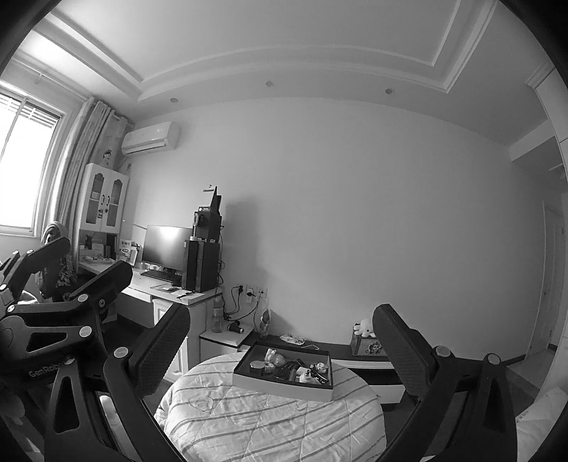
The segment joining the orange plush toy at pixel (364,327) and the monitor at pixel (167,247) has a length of one hundred sixty-eight centimetres.
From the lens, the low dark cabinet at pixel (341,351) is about one hundred forty-one centimetres away.
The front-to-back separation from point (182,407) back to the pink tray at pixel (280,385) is twelve centimetres.
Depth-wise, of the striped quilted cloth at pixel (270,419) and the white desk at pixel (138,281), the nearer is the striped quilted cloth.
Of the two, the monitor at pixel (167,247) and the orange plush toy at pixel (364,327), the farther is the monitor.
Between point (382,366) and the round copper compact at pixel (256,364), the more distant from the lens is point (382,366).
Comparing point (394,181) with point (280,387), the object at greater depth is point (394,181).
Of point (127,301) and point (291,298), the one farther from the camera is point (127,301).
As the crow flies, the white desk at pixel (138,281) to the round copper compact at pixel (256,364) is one hundred thirty-one centimetres.
